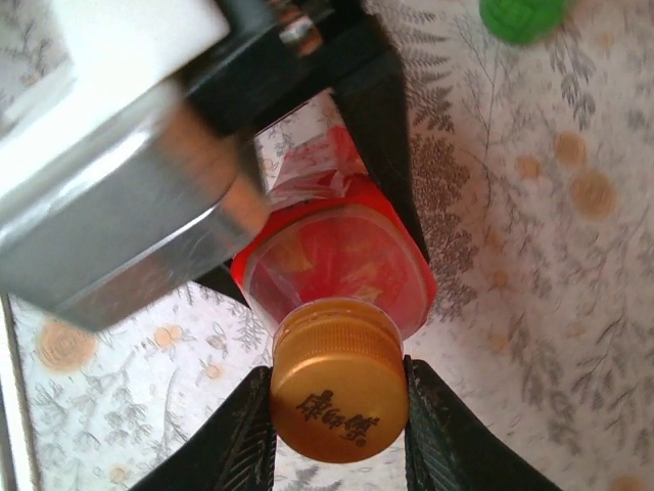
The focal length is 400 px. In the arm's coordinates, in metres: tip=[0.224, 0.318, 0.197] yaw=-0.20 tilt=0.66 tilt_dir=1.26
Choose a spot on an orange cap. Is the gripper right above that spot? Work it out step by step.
Orange cap: pixel (337, 381)
Going straight down, the gripper lands at: (336, 382)
Gap right in the picture ≈ 0.000 m
Gap up in the picture ≈ 0.002 m
Picture right, in the arm's axes = (cos(yaw), sin(yaw)) = (cos(-0.20), sin(-0.20)) = (0.980, -0.199)
Picture up, in the arm's axes = (-sin(yaw), cos(yaw)) = (0.199, 0.980)
Move = gap right × picture right + gap up × picture up = 0.000 × (0.980, -0.199) + 0.002 × (0.199, 0.980) = (0.000, 0.002) m
Target = tip + move = (0.224, 0.318) + (0.000, 0.002) = (0.224, 0.320) m
Length of the move = √(0.000² + 0.002²) = 0.002 m
Lined up (within 0.02 m)? 0.002 < 0.02, so yes
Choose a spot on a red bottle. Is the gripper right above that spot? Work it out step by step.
Red bottle: pixel (342, 261)
Going straight down, the gripper lands at: (336, 382)
Gap right in the picture ≈ 0.004 m
Gap up in the picture ≈ 0.031 m
Picture right, in the arm's axes = (cos(yaw), sin(yaw)) = (cos(-0.20), sin(-0.20)) = (0.980, -0.199)
Picture up, in the arm's axes = (-sin(yaw), cos(yaw)) = (0.199, 0.980)
Move = gap right × picture right + gap up × picture up = 0.004 × (0.980, -0.199) + 0.031 × (0.199, 0.980) = (0.010, 0.030) m
Target = tip + move = (0.224, 0.318) + (0.010, 0.030) = (0.234, 0.348) m
Length of the move = √(0.010² + 0.030²) = 0.032 m
Lined up (within 0.02 m)? 0.032 ≥ 0.02, so no
